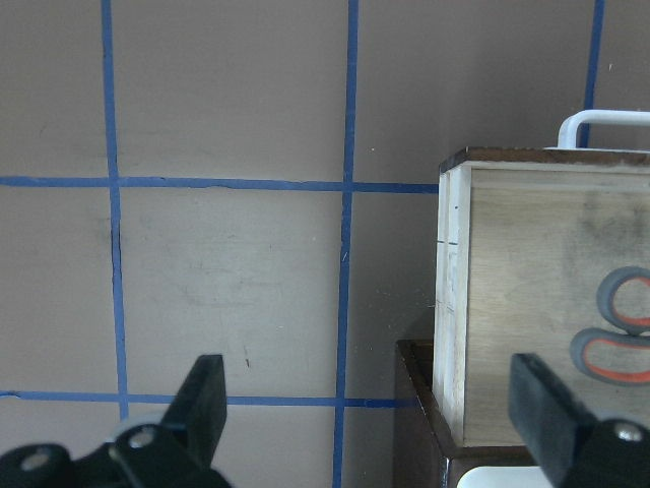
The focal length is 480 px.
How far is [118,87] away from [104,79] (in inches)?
0.62

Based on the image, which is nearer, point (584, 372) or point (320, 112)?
point (584, 372)

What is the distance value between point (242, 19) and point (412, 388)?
38.0cm

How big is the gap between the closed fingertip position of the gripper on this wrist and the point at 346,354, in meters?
0.363

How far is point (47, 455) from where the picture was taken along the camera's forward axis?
0.305 ft

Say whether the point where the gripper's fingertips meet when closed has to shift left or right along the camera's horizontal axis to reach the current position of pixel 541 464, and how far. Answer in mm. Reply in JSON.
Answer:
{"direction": "right", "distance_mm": 42}

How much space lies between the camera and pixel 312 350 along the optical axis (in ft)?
1.678

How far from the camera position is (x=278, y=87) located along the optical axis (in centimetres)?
47.0

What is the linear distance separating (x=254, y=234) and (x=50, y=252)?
0.700ft

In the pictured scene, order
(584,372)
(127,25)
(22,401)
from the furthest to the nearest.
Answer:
(22,401), (127,25), (584,372)

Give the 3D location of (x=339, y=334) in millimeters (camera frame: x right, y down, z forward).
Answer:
(7, 99, 509)

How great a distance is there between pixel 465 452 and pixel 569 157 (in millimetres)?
207

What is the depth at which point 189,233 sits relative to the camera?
49.1 cm

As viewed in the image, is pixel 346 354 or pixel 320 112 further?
pixel 346 354

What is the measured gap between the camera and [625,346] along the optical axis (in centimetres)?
38.5

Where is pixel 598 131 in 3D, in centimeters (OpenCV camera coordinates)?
(26.9, -11.3, 48.0)

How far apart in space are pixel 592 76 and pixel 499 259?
23.6 cm

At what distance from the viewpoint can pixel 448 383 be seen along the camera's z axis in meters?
0.363

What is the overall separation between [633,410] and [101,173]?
0.532m

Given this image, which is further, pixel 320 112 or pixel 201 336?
pixel 201 336

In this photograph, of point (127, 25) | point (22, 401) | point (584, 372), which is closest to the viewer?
point (584, 372)

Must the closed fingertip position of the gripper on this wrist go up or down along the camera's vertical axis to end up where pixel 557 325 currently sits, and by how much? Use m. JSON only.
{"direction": "down", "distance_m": 0.028}

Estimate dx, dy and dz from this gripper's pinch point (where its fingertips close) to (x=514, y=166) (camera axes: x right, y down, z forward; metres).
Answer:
(0.111, -0.090, 0.161)

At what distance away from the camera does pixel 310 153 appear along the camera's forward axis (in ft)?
1.575

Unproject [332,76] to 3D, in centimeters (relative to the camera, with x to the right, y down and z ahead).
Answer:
(-0.1, -16.4, 46.9)

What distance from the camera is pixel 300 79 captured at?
18.48 inches

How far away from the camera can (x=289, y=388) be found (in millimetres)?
518
